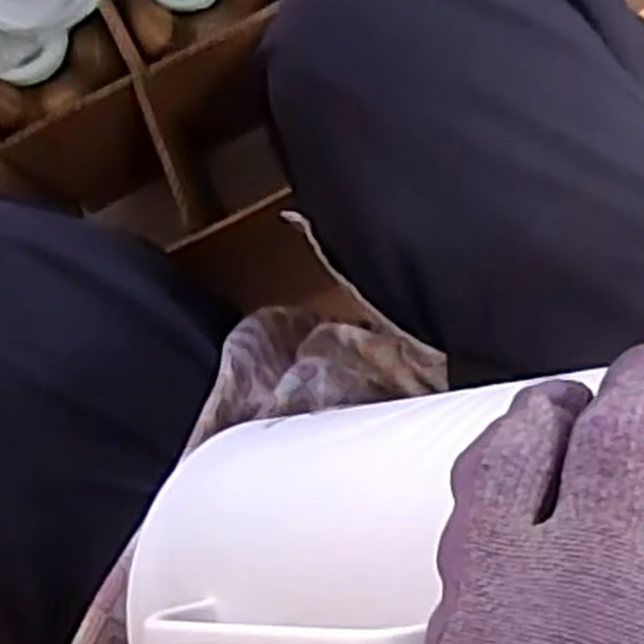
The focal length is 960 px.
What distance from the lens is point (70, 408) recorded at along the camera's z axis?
37.5cm

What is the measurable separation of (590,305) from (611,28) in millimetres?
127

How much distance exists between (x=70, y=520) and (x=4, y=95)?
0.398 metres

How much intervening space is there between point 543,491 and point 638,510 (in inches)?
0.72

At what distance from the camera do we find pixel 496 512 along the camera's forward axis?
0.586ft

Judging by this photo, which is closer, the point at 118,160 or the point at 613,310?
the point at 613,310

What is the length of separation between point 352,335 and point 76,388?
0.559ft

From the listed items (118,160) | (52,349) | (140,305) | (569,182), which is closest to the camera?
(569,182)

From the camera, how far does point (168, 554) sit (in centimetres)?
30.5

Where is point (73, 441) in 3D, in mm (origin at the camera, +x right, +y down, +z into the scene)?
(-94, 46, 371)

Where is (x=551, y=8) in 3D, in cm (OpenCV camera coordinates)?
(8.9, -12.1, 36.8)

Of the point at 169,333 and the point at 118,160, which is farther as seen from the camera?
the point at 118,160

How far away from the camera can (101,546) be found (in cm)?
36.8

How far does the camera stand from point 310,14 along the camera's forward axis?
35.4cm

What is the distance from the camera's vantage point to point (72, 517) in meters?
0.365

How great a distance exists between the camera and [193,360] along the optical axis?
430 mm

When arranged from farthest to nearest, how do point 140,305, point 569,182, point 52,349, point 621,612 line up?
point 140,305
point 52,349
point 569,182
point 621,612

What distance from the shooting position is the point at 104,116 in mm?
820

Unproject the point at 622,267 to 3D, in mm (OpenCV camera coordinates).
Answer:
(106, -19, 330)

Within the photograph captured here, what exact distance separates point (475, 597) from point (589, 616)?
0.071 feet

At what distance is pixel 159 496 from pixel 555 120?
189 millimetres

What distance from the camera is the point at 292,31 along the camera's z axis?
362 millimetres
